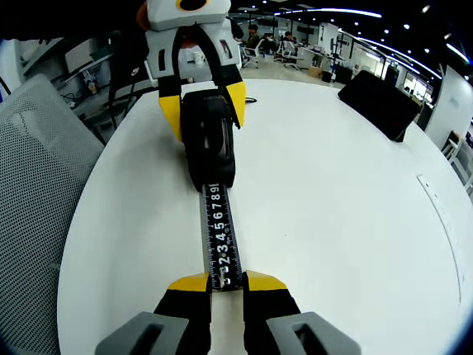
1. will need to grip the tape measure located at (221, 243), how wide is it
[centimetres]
approx. 2.2 cm
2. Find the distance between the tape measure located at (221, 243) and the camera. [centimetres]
approx. 13.3 cm
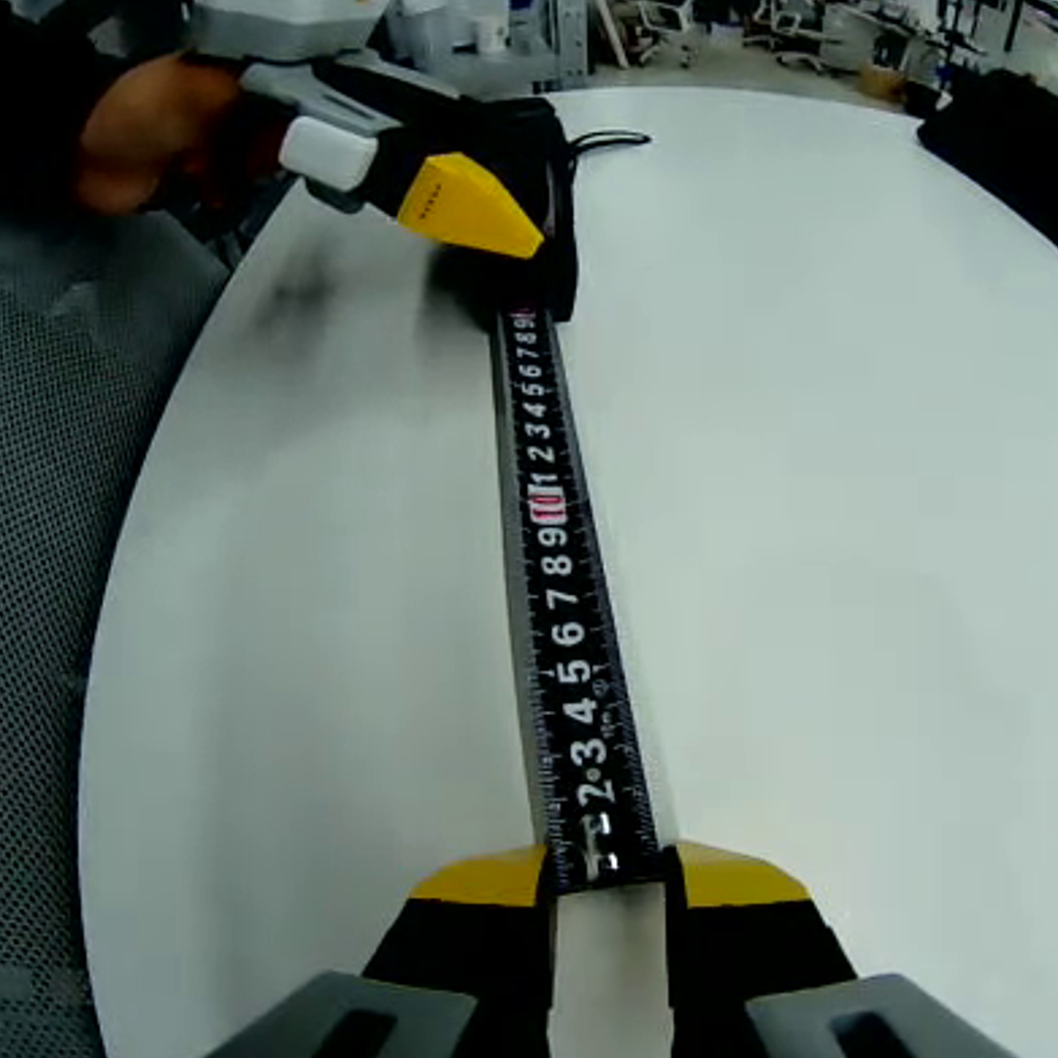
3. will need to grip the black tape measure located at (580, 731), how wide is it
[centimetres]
approx. 2.4 cm
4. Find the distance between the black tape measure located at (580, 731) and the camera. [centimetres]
approx. 12.7 cm
